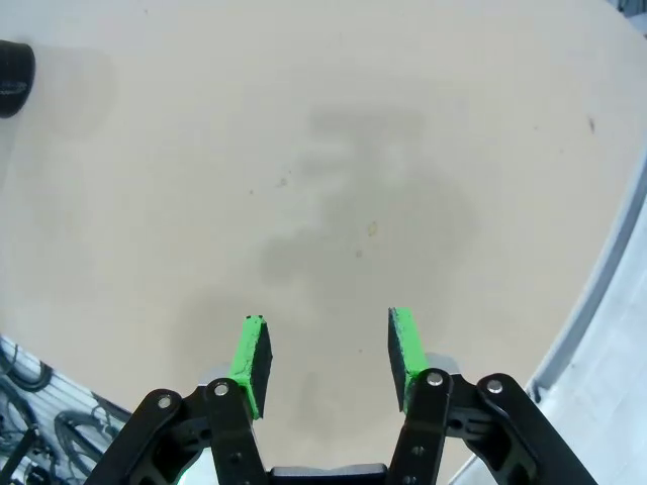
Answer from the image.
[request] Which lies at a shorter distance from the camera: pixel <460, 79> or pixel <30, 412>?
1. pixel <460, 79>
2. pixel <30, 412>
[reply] 1
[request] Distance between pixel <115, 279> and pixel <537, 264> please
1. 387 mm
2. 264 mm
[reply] 1
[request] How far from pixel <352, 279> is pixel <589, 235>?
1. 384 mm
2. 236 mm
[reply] 2
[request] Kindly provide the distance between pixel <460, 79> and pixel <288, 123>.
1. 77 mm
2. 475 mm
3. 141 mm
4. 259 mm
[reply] 3
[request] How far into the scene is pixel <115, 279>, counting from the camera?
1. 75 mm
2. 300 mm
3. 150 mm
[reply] 2
